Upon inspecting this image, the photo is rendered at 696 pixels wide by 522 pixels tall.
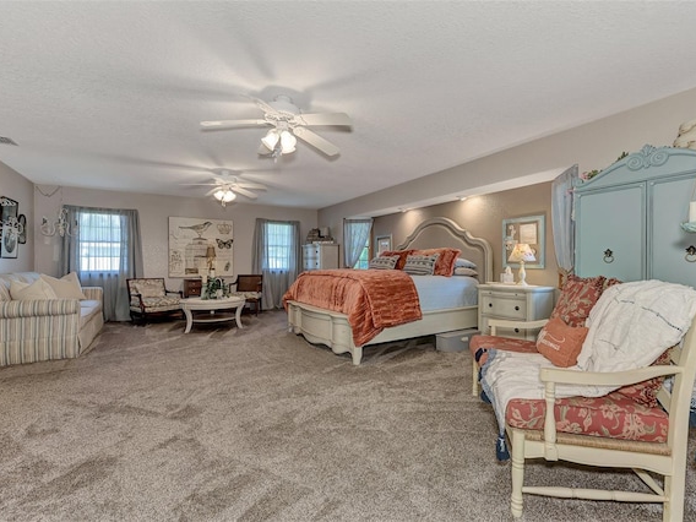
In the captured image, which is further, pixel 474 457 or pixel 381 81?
pixel 381 81

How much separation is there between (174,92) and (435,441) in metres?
3.13

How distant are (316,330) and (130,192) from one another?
4.93 meters

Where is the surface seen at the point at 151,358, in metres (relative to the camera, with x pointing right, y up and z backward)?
(-2.22, -1.10, -3.95)

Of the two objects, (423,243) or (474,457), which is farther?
(423,243)

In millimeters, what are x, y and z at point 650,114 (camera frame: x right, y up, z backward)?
(2500, 1210, -2801)

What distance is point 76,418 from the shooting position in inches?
96.9

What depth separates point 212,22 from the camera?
191cm

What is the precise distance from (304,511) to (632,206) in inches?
112

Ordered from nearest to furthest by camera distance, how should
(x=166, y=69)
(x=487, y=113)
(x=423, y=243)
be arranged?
(x=166, y=69) → (x=487, y=113) → (x=423, y=243)

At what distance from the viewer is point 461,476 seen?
5.85 feet

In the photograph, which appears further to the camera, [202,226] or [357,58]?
[202,226]

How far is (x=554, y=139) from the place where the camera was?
138 inches

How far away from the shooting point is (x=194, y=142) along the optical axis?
384 cm

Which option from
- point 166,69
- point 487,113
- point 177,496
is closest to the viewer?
point 177,496

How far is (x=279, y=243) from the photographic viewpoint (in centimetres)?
818

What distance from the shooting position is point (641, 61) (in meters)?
2.24

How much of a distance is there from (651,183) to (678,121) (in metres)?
0.81

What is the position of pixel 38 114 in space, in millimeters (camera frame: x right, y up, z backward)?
(-2766, 1309, -3152)

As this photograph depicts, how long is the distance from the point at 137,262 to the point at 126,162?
8.81ft

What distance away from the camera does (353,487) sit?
1708 mm

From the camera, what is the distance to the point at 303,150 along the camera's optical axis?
411 cm

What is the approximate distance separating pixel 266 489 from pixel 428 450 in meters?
0.94
